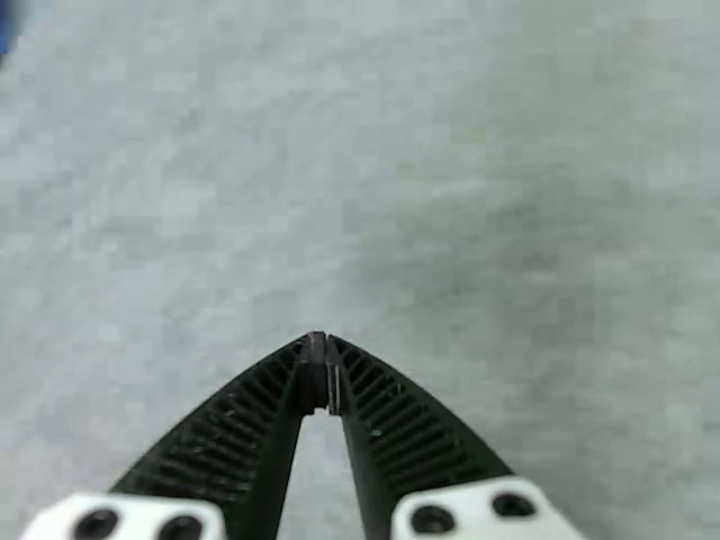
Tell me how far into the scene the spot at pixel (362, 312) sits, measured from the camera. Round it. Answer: Maybe 19 centimeters.
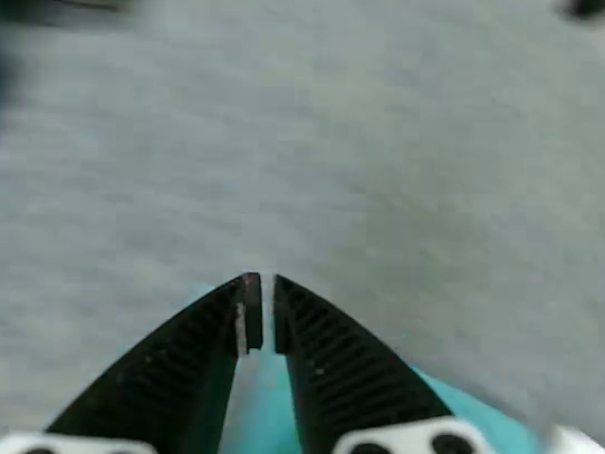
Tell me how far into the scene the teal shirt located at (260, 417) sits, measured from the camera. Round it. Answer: Maybe 25 centimeters.
